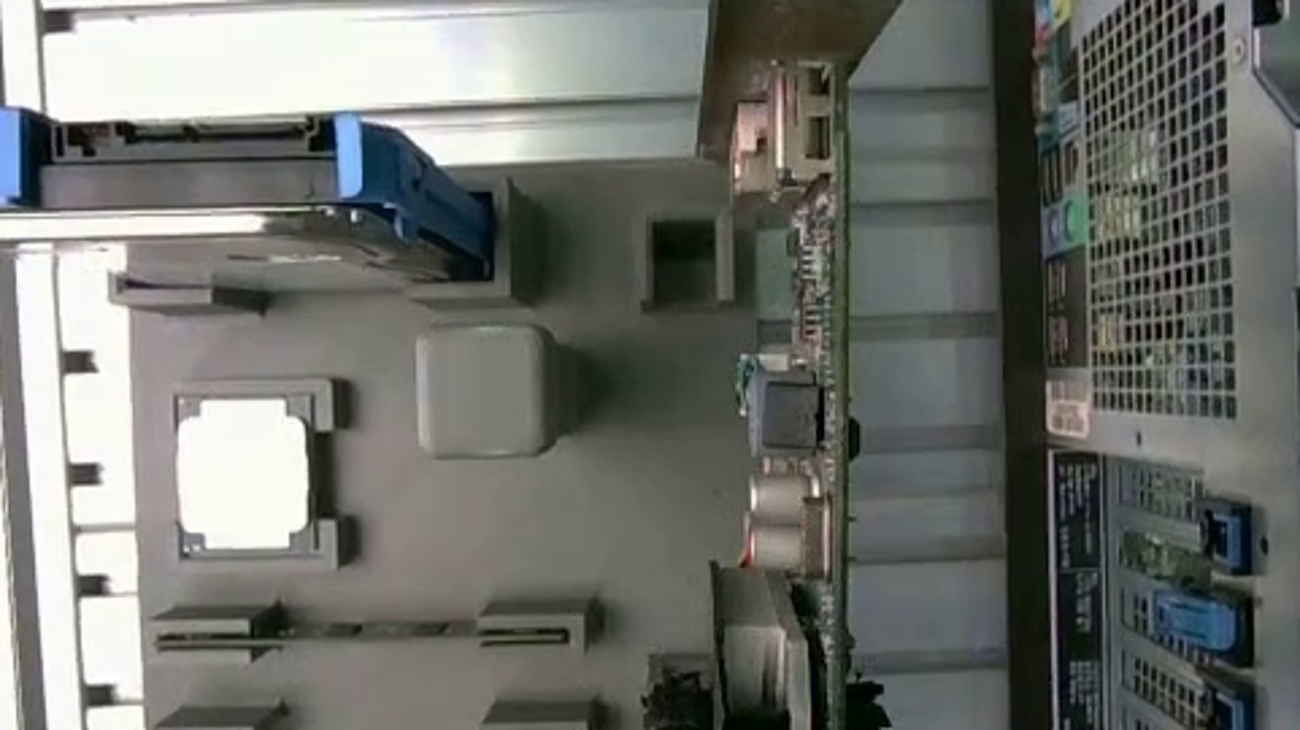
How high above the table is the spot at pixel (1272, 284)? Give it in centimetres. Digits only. 14.6
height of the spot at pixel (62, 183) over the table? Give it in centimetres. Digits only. 15.4
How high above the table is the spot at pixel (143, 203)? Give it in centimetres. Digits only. 15.3
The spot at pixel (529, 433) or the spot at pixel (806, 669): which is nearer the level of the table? spot at pixel (529, 433)
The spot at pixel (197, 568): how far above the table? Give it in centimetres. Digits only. 2.0
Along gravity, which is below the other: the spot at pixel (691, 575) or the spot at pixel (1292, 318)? spot at pixel (691, 575)
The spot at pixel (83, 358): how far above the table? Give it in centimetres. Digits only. 0.0
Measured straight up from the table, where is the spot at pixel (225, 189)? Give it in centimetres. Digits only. 15.2
